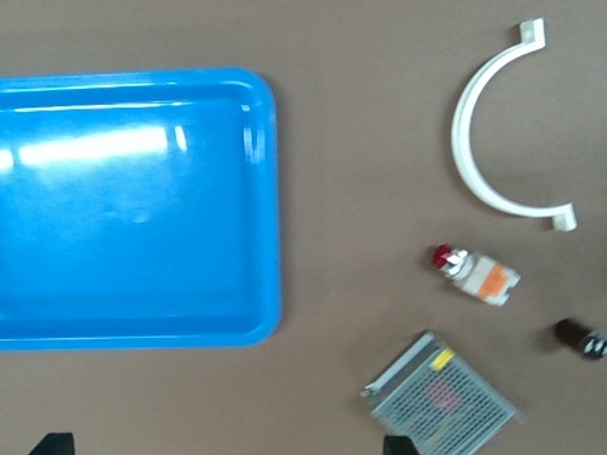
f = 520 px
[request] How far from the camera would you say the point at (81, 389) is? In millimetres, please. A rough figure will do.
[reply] about 533 mm
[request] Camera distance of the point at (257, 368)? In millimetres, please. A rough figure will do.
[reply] about 543 mm
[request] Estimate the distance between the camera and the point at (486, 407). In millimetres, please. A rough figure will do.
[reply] about 528 mm
